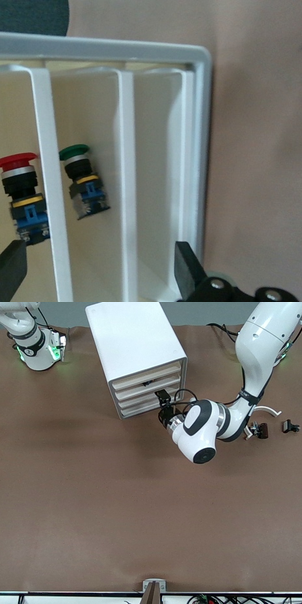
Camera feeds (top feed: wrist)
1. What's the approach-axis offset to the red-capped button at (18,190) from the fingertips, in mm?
66
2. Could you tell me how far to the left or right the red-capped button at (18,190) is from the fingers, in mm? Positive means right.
-78
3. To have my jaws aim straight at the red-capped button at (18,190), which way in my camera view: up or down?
up
